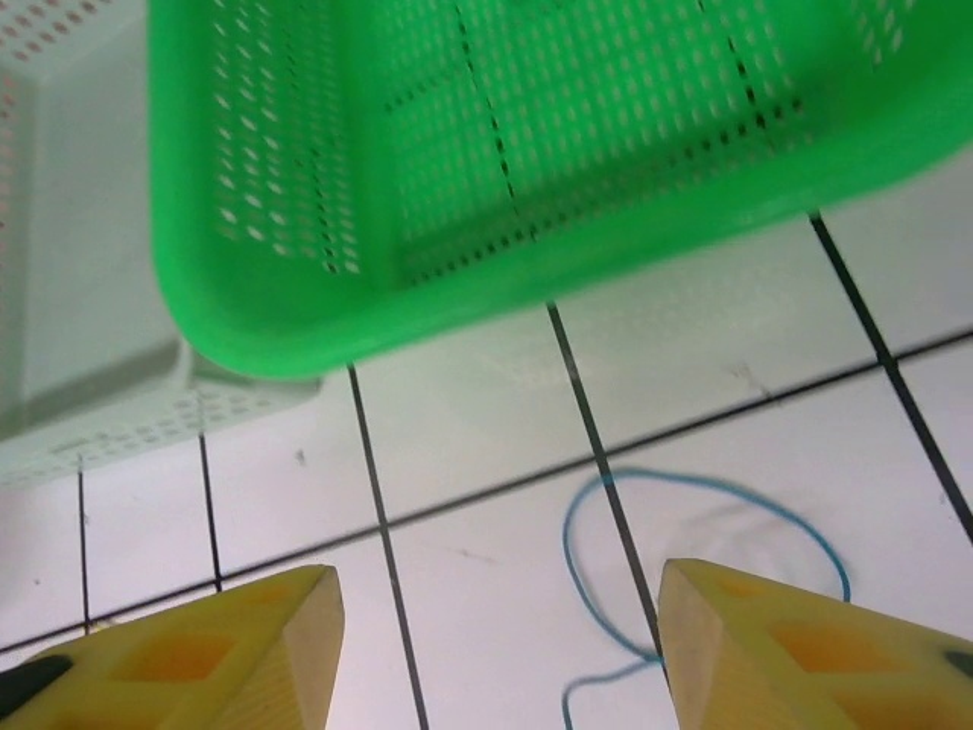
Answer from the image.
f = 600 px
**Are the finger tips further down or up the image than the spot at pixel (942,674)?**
up

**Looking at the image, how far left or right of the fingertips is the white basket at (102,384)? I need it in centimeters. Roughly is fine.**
left 23 cm

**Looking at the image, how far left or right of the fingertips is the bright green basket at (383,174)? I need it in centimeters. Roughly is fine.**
left 5 cm

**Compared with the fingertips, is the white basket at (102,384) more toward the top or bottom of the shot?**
top

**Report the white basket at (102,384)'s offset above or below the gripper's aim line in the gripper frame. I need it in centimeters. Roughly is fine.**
down 9 cm

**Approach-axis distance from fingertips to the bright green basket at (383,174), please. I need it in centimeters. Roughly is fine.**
23 cm

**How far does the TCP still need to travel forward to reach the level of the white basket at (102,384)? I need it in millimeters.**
245 mm

